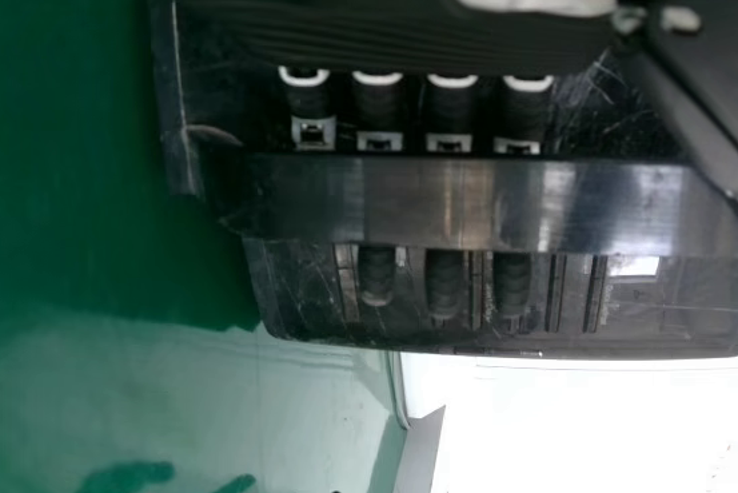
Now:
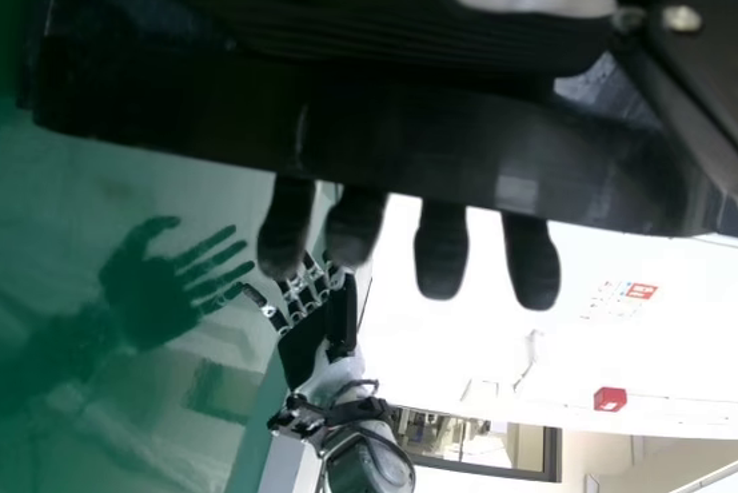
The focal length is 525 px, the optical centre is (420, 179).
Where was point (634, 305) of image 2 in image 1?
out of view
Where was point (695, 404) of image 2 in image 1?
out of view
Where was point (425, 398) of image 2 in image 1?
out of view
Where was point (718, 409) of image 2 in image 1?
out of view
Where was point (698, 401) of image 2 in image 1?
out of view
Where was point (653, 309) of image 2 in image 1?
out of view
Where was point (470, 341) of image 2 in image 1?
out of view
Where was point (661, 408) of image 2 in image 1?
out of view
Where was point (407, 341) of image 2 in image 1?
out of view
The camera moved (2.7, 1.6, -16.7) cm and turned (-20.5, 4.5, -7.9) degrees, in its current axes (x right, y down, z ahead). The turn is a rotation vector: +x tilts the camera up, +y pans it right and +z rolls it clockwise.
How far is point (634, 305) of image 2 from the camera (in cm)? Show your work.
In image 1: out of view, so can't triangulate
Depth ≈ 120.9 cm
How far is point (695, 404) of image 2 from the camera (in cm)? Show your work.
In image 1: out of view, so can't triangulate
Depth ≈ 145.1 cm
